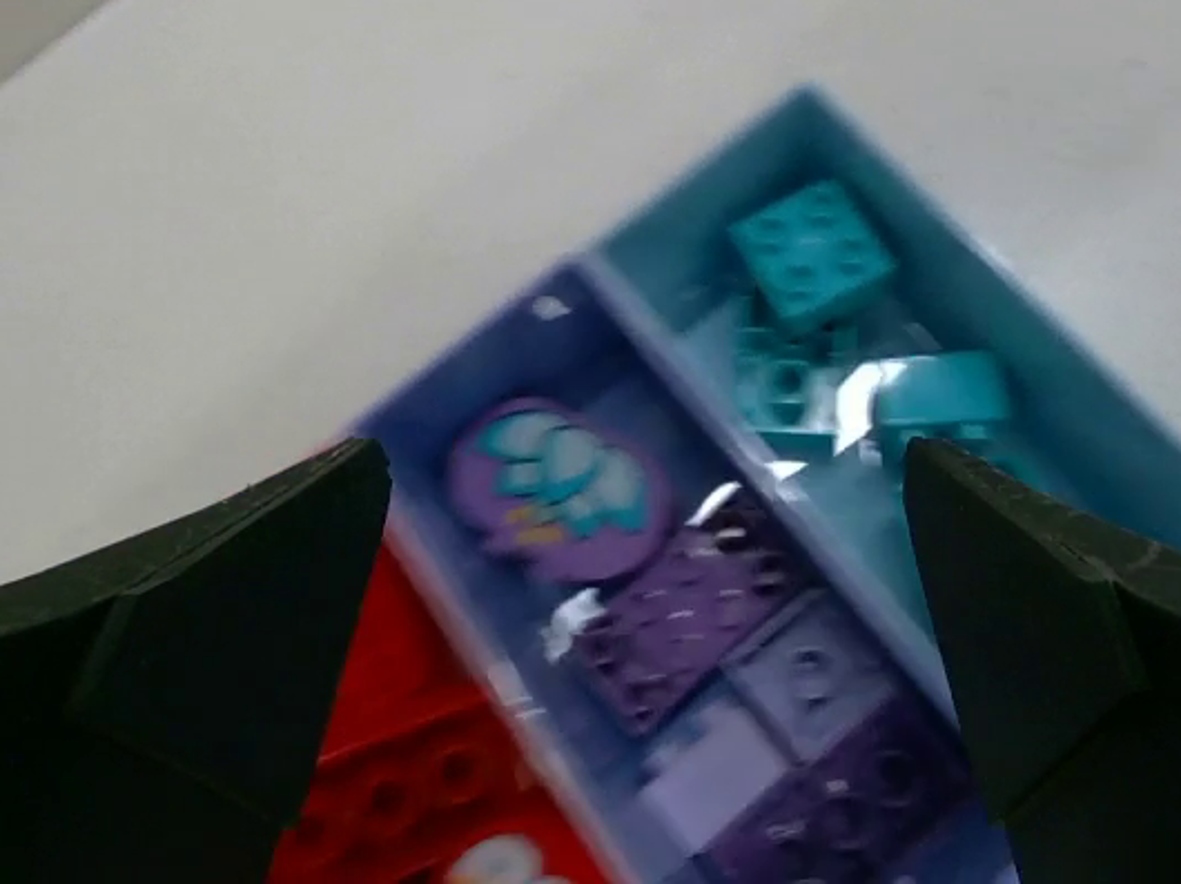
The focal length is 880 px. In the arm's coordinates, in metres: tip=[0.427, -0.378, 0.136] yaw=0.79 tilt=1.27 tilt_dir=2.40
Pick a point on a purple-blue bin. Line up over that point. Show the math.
Purple-blue bin: pixel (455, 399)
Spot straight below the gripper: (703, 550)
Error right in the image ≈ -0.062 m
Error up in the image ≈ 0.037 m
Image right, in the arm's axes = (cos(yaw), sin(yaw)) = (cos(0.79), sin(0.79)) = (0.704, 0.710)
Image up, in the arm's axes = (-sin(yaw), cos(yaw)) = (-0.710, 0.704)
Move = error right × image right + error up × image up = -0.062 × (0.704, 0.710) + 0.037 × (-0.710, 0.704) = (-0.070, -0.018) m
Target = tip + move = (0.427, -0.378) + (-0.070, -0.018) = (0.357, -0.396) m
Distance to move = √((-0.070)² + (-0.018)²) = 0.072 m
Lined up already (within 0.02 m)? 0.072 ≥ 0.02, so no
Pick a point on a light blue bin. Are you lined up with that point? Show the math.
Light blue bin: pixel (1070, 395)
Spot straight below the gripper: (703, 550)
Error right in the image ≈ 0.093 m
Error up in the image ≈ 0.028 m
Image right, in the arm's axes = (cos(yaw), sin(yaw)) = (cos(0.79), sin(0.79)) = (0.704, 0.710)
Image up, in the arm's axes = (-sin(yaw), cos(yaw)) = (-0.710, 0.704)
Move = error right × image right + error up × image up = 0.093 × (0.704, 0.710) + 0.028 × (-0.710, 0.704) = (0.046, 0.086) m
Target = tip + move = (0.427, -0.378) + (0.046, 0.086) = (0.473, -0.292) m
Distance to move = √(0.046² + 0.086²) = 0.098 m
Lined up (within 0.02 m)? 0.098 ≥ 0.02, so no
